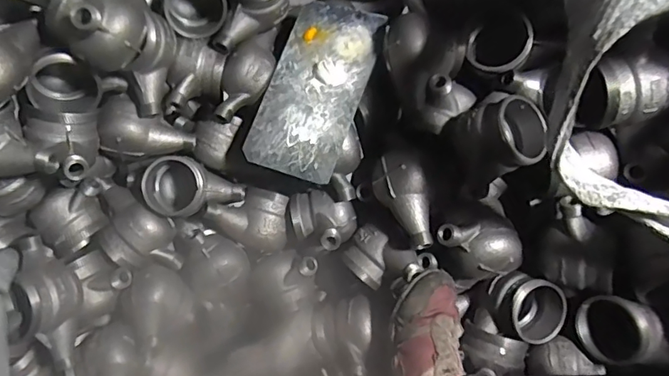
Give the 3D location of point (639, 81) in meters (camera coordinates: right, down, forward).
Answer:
(0.304, -0.107, 0.526)

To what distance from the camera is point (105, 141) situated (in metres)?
0.59

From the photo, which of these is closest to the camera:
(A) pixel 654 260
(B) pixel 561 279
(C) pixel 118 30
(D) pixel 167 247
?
(C) pixel 118 30

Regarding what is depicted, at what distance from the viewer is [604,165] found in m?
0.58

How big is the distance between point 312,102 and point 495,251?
0.28m

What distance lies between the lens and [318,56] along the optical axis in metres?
0.64

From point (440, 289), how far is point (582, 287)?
0.17 meters

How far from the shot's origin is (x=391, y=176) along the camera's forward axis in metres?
0.60

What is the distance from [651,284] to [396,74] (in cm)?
35.6

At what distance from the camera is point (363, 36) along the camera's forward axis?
2.086 feet

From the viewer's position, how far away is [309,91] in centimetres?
62.7

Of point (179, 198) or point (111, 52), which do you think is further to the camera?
point (179, 198)

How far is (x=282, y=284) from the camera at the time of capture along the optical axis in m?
0.66

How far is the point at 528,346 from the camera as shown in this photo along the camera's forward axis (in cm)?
62.5

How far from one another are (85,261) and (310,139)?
0.34 meters

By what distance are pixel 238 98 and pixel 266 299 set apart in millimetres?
271

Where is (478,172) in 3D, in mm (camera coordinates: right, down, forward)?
(161, -18, 577)

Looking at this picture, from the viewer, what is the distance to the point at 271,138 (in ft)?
2.01

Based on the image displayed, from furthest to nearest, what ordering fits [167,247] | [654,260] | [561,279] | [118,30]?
[167,247]
[561,279]
[654,260]
[118,30]

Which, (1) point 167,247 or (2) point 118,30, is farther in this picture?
(1) point 167,247

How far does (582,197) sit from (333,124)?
11.02 inches

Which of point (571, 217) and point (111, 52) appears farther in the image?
point (571, 217)

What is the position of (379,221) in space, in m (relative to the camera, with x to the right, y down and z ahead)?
(0.056, 0.043, 0.648)
